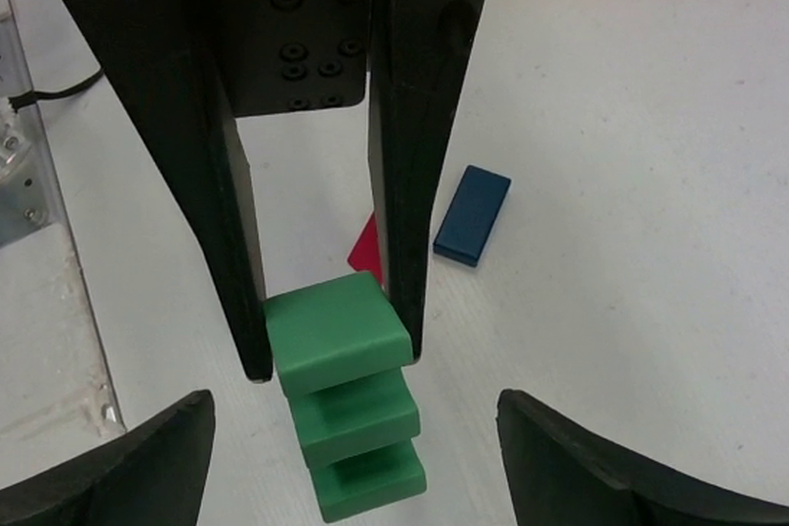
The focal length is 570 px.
**Making a two-panel strip of the green stepped block at (339,338) and the blue block at (473,214) arranged as they are in the photo, which panel goes on the right, the blue block at (473,214) or the green stepped block at (339,338)?**
the blue block

**Should a stitched panorama frame go on the right or left edge to reveal more space on the side of the gripper opposite the blue block at (473,214)?**
left

**Suppose someone insists the green stepped block at (339,338) is not closer to the camera than the loose red block at (364,245). Are they wrong or right?**
wrong

